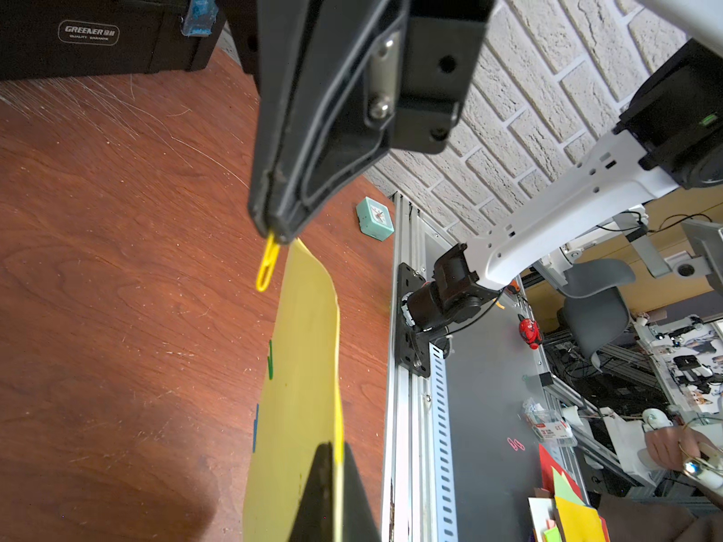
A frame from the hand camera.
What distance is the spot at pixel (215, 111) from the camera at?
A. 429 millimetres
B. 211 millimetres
A
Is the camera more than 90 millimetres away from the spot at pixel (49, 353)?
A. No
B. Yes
B
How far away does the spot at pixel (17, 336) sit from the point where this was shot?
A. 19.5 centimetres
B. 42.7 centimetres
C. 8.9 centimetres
A
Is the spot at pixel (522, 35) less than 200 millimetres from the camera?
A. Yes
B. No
B
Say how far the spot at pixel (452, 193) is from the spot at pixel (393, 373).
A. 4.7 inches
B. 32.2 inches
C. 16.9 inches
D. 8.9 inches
C
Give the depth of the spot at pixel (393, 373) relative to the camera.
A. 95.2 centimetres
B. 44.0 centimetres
B
